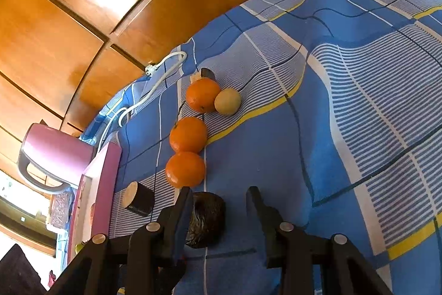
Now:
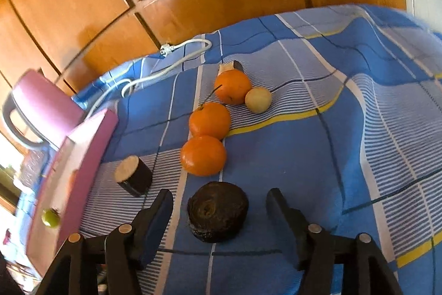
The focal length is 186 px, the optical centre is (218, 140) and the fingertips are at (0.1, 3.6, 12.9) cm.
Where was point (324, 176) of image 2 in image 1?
[295, 166]
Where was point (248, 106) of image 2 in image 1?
[219, 112]
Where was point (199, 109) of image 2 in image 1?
[174, 127]
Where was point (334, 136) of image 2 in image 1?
[301, 121]
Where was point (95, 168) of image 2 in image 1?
[110, 198]
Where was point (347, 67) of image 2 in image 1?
[307, 41]
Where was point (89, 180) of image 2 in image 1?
[108, 210]
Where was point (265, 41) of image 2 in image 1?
[233, 37]
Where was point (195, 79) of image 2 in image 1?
[177, 94]
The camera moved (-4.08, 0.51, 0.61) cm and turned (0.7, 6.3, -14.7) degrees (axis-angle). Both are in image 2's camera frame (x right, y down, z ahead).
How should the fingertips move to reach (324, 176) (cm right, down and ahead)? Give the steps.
Same point in image 1: (295, 166)
Lens distortion: too large to triangulate
Depth ≈ 11.1 cm
Right of the camera ≈ 7.3 cm
Down from the camera ≈ 2.4 cm
Offset = (right, down, depth) − fingertips = (7.3, 2.4, 11.1) − (0.1, 3.6, 12.9) = (7.2, -1.2, -1.8) cm
Between the fingers? no
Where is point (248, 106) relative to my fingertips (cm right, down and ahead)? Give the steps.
Same point in image 1: (219, 112)
Lens distortion: small
Corrected for the turn = (219, 112) rotated by (-0.7, -6.3, 14.7) degrees = (206, 113)
Parallax in x = 206 − 248 = -42 px
Pixels from centre = 206 − 218 = -12 px
Depth = (focal length × move right − pixels from centre × move ahead) ÷ parallax = (186 × (-4.08) − (-12) × 0.61) ÷ (-42) = (-758.88 − (-7.32)) ÷ (-42) = -751.56 ÷ (-42) = 17.9 cm
Right of the camera = (x − centre x) × depth ÷ focal length = (248 − 218) × 17.9 ÷ 186 = 2.9 cm
Down from the camera = (y − centre y) × depth ÷ focal length = (106 − 140) × 17.9 ÷ 186 = -3.3 cm
Offset = (right, down, depth) − fingertips = (2.9, -3.3, 17.9) − (0.1, 3.6, 12.9) = (2.8, -6.9, 5.0) cm
Between the fingers? no
